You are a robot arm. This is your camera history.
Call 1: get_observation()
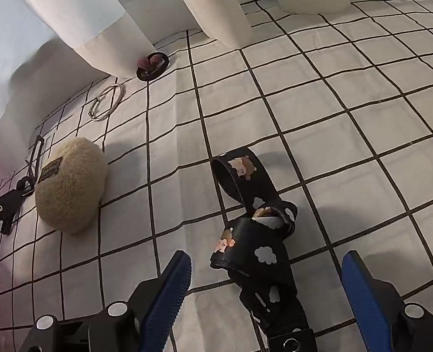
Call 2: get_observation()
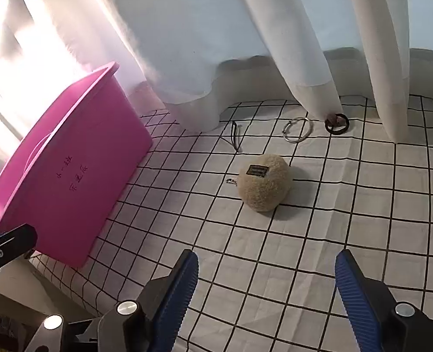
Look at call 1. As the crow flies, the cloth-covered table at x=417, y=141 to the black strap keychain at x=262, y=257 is 4.7 inches.
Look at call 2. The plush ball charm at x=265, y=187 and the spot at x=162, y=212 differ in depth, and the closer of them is the plush ball charm at x=265, y=187.
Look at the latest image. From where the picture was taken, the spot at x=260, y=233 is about 12.4 inches away.
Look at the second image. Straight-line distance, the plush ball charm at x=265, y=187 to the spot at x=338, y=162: 4.1 inches.
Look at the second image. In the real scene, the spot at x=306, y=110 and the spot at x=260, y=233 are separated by 8.7 inches, point to point.
